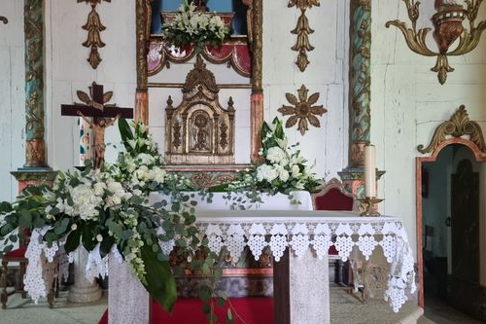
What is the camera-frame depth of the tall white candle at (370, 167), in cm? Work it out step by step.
Edge pixels: (369, 144), (371, 198)
Physical size across the view ≈ 32.3 cm
Apparent size = √((371 - 369)² + (198 - 144)²) = 54 px
Focal length ≈ 400 px
Depth = focal length × physical size / apparent size = 400 × 32.3 / 54 = 239.3 cm
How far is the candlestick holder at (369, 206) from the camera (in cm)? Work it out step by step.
Edge pixels: (358, 200), (383, 200)
Physical size across the view ≈ 15.3 cm
Apparent size = 383 - 358 = 25 px
Depth = focal length × physical size / apparent size = 400 × 15.3 / 25 = 244.8 cm
